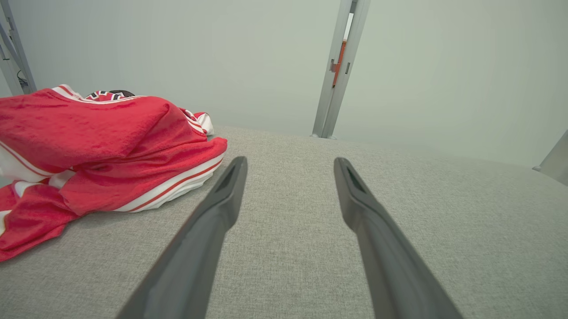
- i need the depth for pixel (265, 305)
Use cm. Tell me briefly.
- The camera is 17.9 centimeters from pixel (265, 305).
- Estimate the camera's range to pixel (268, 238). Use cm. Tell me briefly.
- Pixel (268, 238) sits about 22.9 centimeters away.
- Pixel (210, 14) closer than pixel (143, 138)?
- no
